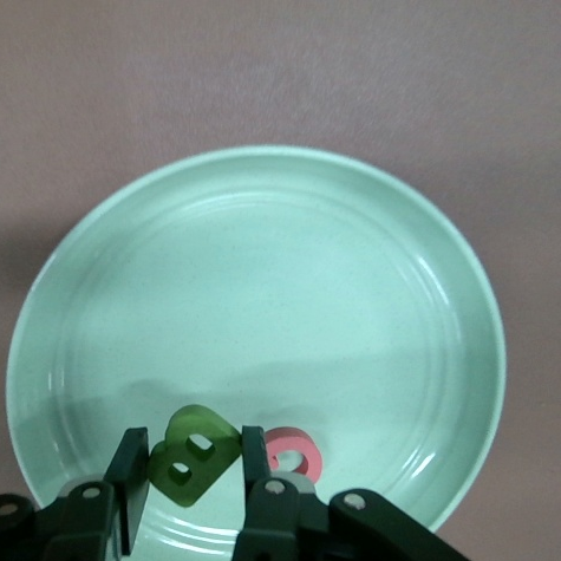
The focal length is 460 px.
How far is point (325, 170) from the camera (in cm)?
16.6
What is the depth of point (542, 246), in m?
0.200
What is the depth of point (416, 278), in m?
0.191
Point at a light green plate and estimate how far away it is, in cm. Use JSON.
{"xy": [272, 286], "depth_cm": 19.2}
